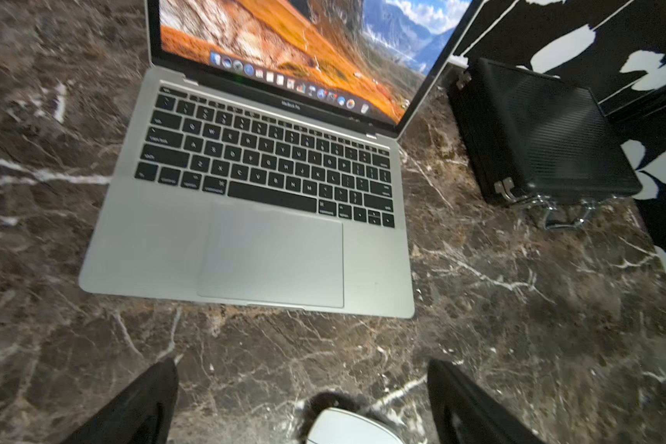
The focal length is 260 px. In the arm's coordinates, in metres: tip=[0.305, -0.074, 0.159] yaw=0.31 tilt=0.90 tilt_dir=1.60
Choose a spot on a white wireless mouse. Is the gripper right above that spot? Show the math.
White wireless mouse: pixel (347, 439)
Where the gripper would land: (245, 352)
Offset right in the picture: about 0.084 m
Offset up in the picture: about -0.060 m
Picture right, in the arm's axes = (cos(yaw), sin(yaw)) = (cos(0.31), sin(0.31)) = (0.952, 0.305)
Picture up, in the arm's axes = (-sin(yaw), cos(yaw)) = (-0.305, 0.952)
Move = offset right * picture right + offset up * picture up = 0.084 * (0.952, 0.305) + (-0.060) * (-0.305, 0.952) = (0.098, -0.032) m
Target = tip + move = (0.305, -0.074) + (0.098, -0.032) = (0.403, -0.106) m
Distance to move = sqrt(0.098^2 + (-0.032)^2) = 0.103 m
Lined up (within 0.02 m)? 0.103 >= 0.02, so no
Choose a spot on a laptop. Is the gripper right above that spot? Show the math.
Laptop: pixel (254, 210)
Where the gripper would land: (245, 352)
Offset right in the picture: about -0.001 m
Offset up in the picture: about 0.120 m
Picture right, in the arm's axes = (cos(yaw), sin(yaw)) = (cos(0.31), sin(0.31)) = (0.952, 0.305)
Picture up, in the arm's axes = (-sin(yaw), cos(yaw)) = (-0.305, 0.952)
Move = offset right * picture right + offset up * picture up = -0.001 * (0.952, 0.305) + 0.120 * (-0.305, 0.952) = (-0.038, 0.114) m
Target = tip + move = (0.305, -0.074) + (-0.038, 0.114) = (0.267, 0.040) m
Distance to move = sqrt((-0.038)^2 + 0.114^2) = 0.120 m
Lined up (within 0.02 m)? 0.120 >= 0.02, so no
